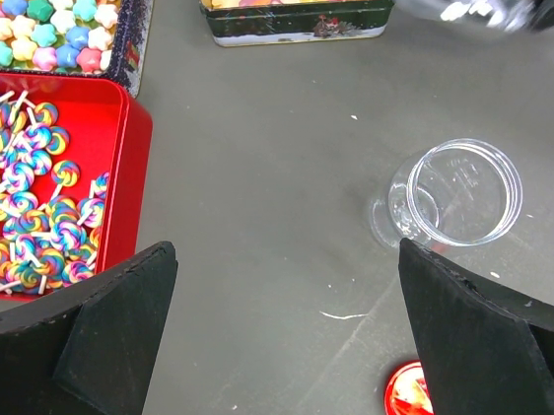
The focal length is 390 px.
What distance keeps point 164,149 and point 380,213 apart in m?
0.21

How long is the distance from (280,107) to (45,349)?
12.59 inches

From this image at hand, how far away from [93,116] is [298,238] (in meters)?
0.23

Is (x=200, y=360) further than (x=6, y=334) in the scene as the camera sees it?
Yes

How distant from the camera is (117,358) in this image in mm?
101

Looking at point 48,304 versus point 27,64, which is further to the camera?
point 27,64

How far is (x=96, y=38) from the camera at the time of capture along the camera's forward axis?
0.37m

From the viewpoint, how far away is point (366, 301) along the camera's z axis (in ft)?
1.10

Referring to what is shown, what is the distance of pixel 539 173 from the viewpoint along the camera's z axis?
1.115 feet

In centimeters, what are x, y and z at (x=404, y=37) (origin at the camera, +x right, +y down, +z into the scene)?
(12.4, -16.4, 36.6)

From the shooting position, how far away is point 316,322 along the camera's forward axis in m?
0.34

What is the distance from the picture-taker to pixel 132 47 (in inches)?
13.80

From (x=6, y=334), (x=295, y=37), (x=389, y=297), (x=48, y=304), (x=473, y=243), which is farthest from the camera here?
(x=295, y=37)

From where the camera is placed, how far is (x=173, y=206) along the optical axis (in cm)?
35.8

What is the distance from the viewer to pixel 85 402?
8.6 cm

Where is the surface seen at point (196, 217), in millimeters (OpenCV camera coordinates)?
(-73, 9, 355)

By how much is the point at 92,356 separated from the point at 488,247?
0.34 metres

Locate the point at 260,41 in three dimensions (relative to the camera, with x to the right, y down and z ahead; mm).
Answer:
(-16, -160, 369)

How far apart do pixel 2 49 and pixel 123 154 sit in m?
0.18

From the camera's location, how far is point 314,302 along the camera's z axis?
0.34 metres

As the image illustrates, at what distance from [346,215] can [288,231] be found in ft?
0.18

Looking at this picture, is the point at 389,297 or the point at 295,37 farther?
the point at 295,37

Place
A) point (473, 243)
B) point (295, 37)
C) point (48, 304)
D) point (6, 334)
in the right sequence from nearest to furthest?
point (6, 334) < point (48, 304) < point (473, 243) < point (295, 37)
